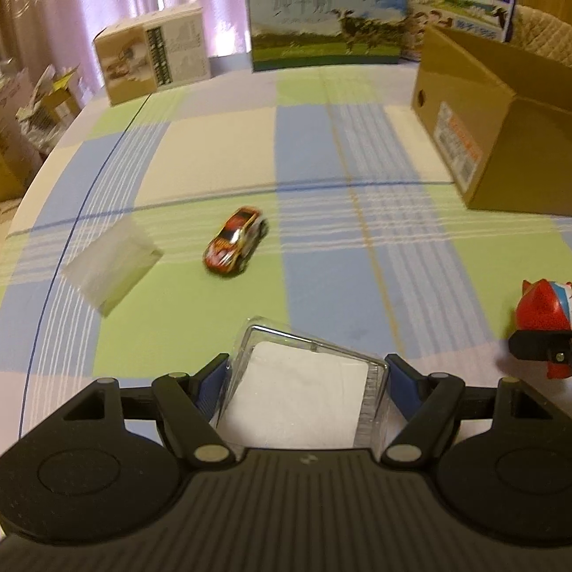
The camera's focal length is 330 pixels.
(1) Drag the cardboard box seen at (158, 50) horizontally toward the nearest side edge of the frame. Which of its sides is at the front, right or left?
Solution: left
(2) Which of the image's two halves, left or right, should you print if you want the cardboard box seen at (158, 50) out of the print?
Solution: right
